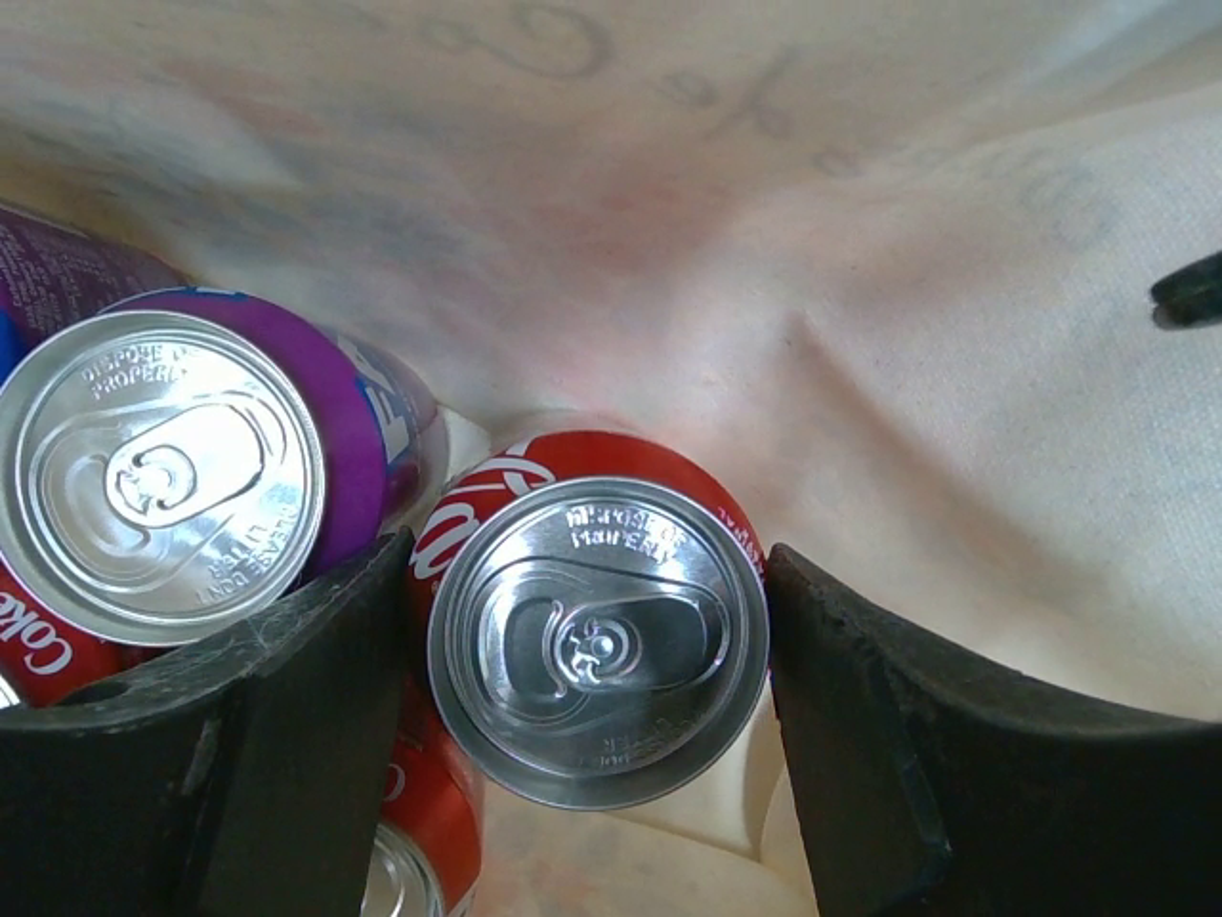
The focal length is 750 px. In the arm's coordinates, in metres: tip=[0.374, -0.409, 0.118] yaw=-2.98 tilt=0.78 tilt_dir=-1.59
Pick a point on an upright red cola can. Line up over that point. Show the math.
Upright red cola can: pixel (598, 639)
Spot straight below the gripper: (588, 558)
Offset right in the image ≈ -0.005 m
Offset up in the image ≈ -0.003 m
Image right, in the arm's axes = (cos(yaw), sin(yaw)) = (cos(-2.98), sin(-2.98)) = (-0.987, -0.161)
Image up, in the arm's axes = (-sin(yaw), cos(yaw)) = (0.161, -0.987)
Move = offset right × image right + offset up × image up = -0.005 × (-0.987, -0.161) + (-0.003) × (0.161, -0.987) = (0.004, 0.004) m
New position = tip + move = (0.374, -0.409) + (0.004, 0.004) = (0.378, -0.405) m
Distance to move = √(0.004² + 0.004²) = 0.006 m
Already lined up (within 0.02 m)? 0.006 < 0.02, so yes
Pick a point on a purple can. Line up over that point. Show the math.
Purple can: pixel (165, 469)
Spot straight below the gripper: (588, 558)
Offset right in the image ≈ -0.071 m
Offset up in the image ≈ 0.021 m
Image right, in the arm's axes = (cos(yaw), sin(yaw)) = (cos(-2.98), sin(-2.98)) = (-0.987, -0.161)
Image up, in the arm's axes = (-sin(yaw), cos(yaw)) = (0.161, -0.987)
Move = offset right × image right + offset up × image up = -0.071 × (-0.987, -0.161) + 0.021 × (0.161, -0.987) = (0.073, -0.009) m
New position = tip + move = (0.374, -0.409) + (0.073, -0.009) = (0.447, -0.418) m
Distance to move = √(0.073² + (-0.009)²) = 0.074 m
Already lined up (within 0.02 m)? 0.074 ≥ 0.02, so no
